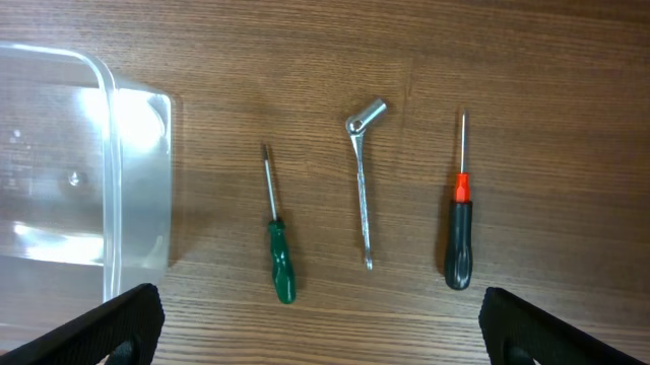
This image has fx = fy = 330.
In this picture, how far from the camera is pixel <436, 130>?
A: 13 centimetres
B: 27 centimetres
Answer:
B: 27 centimetres
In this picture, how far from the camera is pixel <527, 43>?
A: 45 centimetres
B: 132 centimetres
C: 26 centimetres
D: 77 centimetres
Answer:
C: 26 centimetres
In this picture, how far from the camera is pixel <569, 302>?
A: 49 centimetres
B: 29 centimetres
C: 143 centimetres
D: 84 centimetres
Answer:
B: 29 centimetres
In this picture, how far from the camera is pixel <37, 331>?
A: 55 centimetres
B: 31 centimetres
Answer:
B: 31 centimetres
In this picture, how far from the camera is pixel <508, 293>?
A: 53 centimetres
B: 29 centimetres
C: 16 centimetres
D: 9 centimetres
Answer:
D: 9 centimetres
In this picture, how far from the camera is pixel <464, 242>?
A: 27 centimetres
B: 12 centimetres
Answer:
A: 27 centimetres
